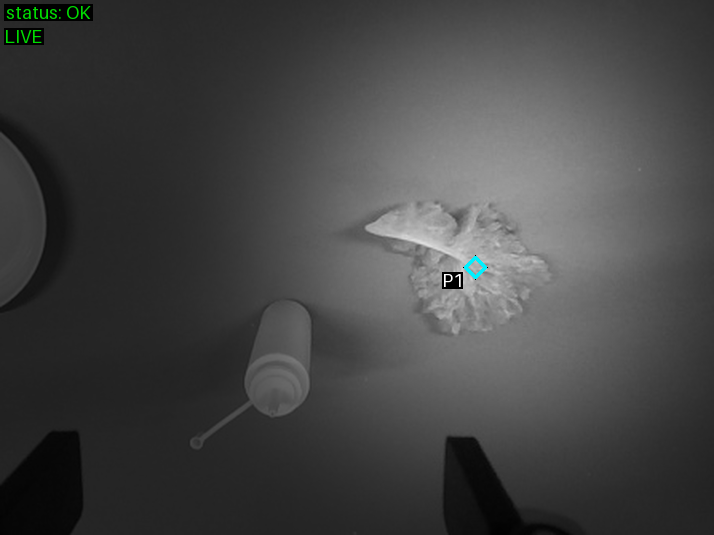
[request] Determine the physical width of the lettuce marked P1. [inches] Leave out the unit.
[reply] 4.3
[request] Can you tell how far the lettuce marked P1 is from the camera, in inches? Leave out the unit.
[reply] 21.7
